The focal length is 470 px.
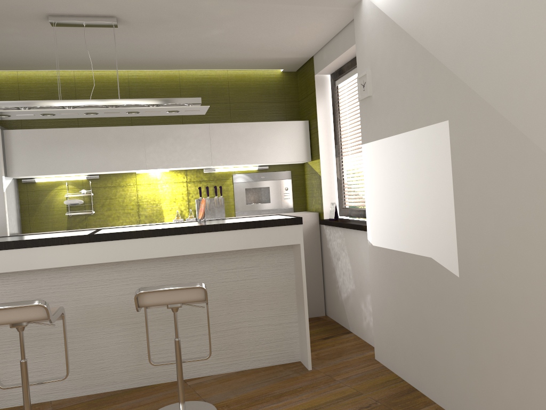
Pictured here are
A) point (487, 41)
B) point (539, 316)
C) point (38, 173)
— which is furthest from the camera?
point (38, 173)

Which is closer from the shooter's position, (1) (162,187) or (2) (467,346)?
(2) (467,346)

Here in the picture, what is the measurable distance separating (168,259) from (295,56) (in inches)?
97.6

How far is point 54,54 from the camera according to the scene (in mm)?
4167

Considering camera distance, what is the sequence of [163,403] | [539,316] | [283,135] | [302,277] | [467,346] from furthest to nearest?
[283,135] → [302,277] → [163,403] → [467,346] → [539,316]

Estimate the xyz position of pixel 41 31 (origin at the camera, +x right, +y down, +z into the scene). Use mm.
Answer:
(-1760, -1318, 3601)

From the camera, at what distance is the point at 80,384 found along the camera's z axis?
10.8 ft

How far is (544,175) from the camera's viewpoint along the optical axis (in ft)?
6.33

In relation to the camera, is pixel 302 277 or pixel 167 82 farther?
pixel 167 82

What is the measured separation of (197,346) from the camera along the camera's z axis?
138 inches

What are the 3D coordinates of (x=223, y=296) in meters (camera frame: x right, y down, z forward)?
(-0.37, 0.68, 3.54)

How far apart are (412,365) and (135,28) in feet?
10.4

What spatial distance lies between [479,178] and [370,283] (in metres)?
1.76

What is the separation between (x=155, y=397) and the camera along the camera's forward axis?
3.20m

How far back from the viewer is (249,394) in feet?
10.3

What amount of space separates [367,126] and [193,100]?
1311 mm

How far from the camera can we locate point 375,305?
3565 mm

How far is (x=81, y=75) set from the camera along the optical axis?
479cm

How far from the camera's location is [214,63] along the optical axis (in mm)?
4795

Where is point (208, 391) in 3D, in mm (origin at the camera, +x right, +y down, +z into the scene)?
(-445, 1276, 3246)

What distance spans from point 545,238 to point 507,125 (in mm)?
524

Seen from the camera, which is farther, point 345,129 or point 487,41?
point 345,129

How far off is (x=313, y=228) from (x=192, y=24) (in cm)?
231
